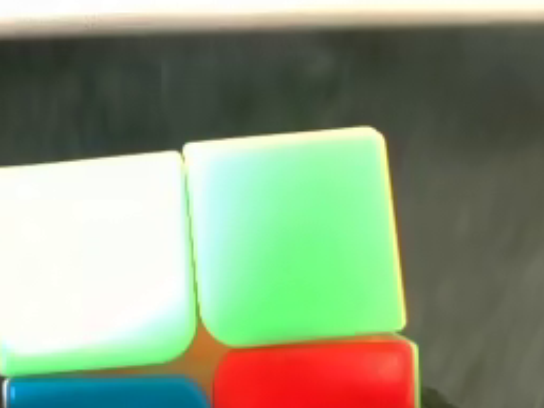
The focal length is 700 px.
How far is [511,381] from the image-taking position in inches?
10.29

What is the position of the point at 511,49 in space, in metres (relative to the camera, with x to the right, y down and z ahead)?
(0.099, -0.065, 0.297)

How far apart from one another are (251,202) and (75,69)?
192 millimetres

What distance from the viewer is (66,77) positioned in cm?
25.0

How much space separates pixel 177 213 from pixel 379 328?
2.6 cm

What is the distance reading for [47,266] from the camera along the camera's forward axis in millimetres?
79

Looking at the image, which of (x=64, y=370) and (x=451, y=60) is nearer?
(x=64, y=370)

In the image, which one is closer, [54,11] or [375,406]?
[375,406]

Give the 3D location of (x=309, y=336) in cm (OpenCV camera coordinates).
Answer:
(0.4, 1.5, 8.0)

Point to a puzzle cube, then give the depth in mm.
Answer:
(200, 332), 80 mm

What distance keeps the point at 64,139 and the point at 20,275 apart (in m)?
0.175

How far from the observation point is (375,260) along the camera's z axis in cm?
8.1

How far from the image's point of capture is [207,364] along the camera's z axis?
0.262ft

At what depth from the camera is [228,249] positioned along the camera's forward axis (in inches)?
3.15

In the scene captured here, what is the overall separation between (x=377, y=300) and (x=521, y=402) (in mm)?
204

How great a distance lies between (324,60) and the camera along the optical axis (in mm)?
276

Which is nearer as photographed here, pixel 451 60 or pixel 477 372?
pixel 477 372

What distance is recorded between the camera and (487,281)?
0.269 meters
